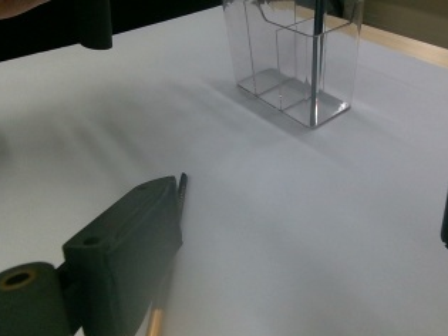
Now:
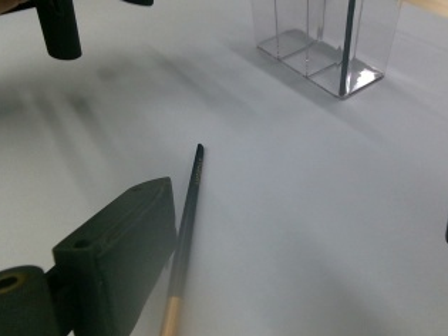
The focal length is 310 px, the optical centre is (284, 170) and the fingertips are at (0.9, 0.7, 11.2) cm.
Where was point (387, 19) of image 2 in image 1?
[349, 55]
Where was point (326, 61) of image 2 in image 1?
[298, 96]
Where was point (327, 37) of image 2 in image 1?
[300, 75]
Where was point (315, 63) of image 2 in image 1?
[288, 98]
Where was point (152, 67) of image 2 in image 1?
[144, 104]
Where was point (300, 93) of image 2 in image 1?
[275, 125]
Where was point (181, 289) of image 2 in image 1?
[165, 302]
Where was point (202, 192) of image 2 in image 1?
[186, 215]
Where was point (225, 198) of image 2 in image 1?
[207, 219]
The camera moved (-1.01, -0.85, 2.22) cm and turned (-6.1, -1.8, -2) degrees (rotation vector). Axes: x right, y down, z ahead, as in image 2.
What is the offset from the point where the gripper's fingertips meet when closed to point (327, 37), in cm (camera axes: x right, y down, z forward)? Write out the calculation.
Same point in image 1: (300, 75)
Lens distortion: small, but the shift is too small to rely on once the turn is undone
Estimated depth ≈ 22.9 cm
Right of the camera = (x - centre x) × depth / focal length = (327 - 284) × 22.9 / 310 = 3.2 cm
Down from the camera = (y - centre y) × depth / focal length = (37 - 170) × 22.9 / 310 = -9.8 cm
From the fingertips = (right, down, depth) - fingertips = (3.2, -9.8, 22.9) - (0.9, 0.7, 11.2) = (2.3, -10.5, 11.7) cm
If I closed now, would that point be between the fingertips? no
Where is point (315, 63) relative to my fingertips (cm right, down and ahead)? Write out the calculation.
Same point in image 1: (288, 98)
Lens distortion: small
With the camera's turn undone = (288, 98) rotated by (6.1, 1.8, 2) degrees = (301, 62)
Parallax in x = 301 - 315 = -14 px
Pixels from centre = 301 - 284 = 17 px
Depth = (focal length × move right - pixels from centre × move ahead) / parallax = (310 × (-1.01) - 17 × 2.22) / (-14) = (-313.1 - 37.74) / (-14) = -350.84 / (-14) = 25.1 cm
Right of the camera = (x - centre x) × depth / focal length = (315 - 284) × 25.1 / 310 = 2.5 cm
Down from the camera = (y - centre y) × depth / focal length = (63 - 170) × 25.1 / 310 = -8.7 cm
From the fingertips = (right, down, depth) - fingertips = (2.5, -8.7, 25.1) - (0.9, 0.7, 11.2) = (1.6, -9.4, 13.9) cm
If I closed now, would that point be between the fingertips? no
